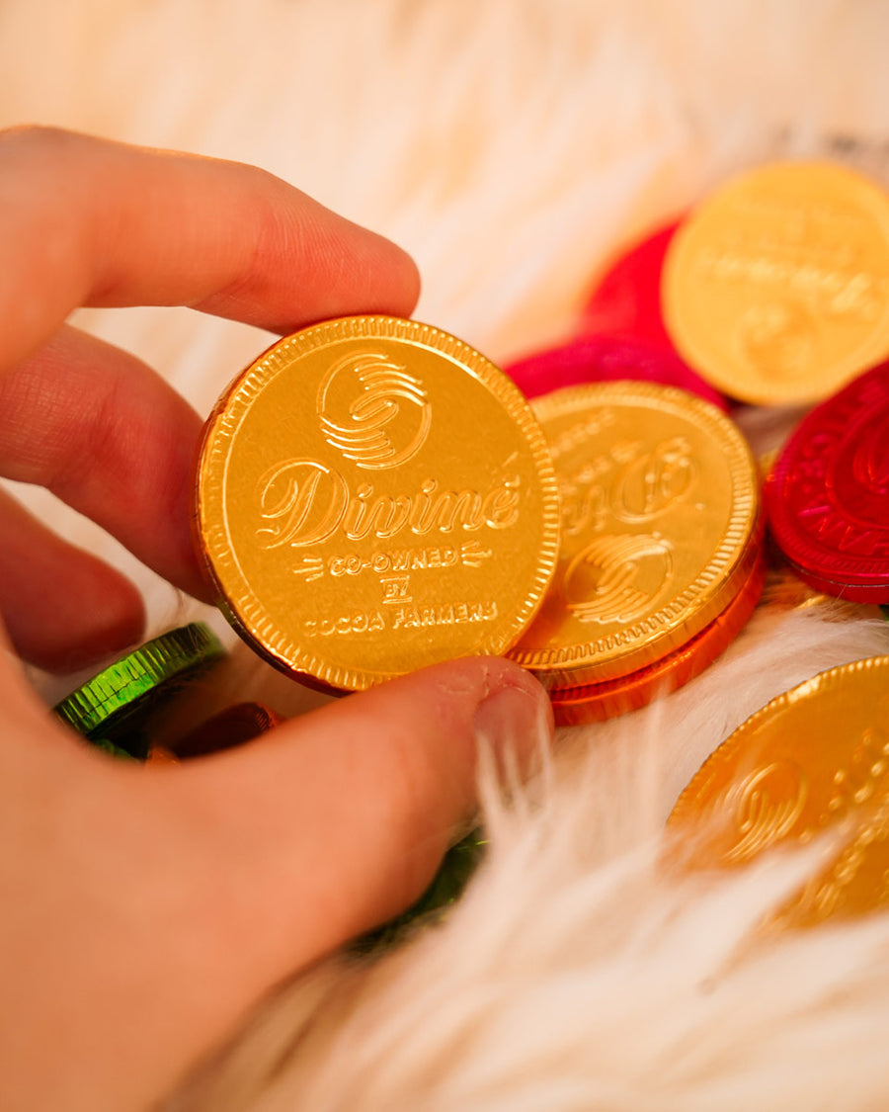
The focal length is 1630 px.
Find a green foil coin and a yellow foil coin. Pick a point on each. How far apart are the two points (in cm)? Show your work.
Green foil coin: at (136, 686), depth ~ 16.6 cm
Yellow foil coin: at (376, 504), depth ~ 17.2 cm
Difference in the image plane ~ 3.1 cm
Depth difference = 17.2 - 16.6 = 0.6 cm
Straight-line distance = sqrt(difference in the image plane**2 + depth difference**2) = sqrt(3.1**2 + 0.6**2) = 3.2 cm
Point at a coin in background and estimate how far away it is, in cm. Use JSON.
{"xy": [639, 530], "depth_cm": 19.0}
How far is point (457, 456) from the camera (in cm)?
17.6
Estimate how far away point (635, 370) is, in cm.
22.1
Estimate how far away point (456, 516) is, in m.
0.175
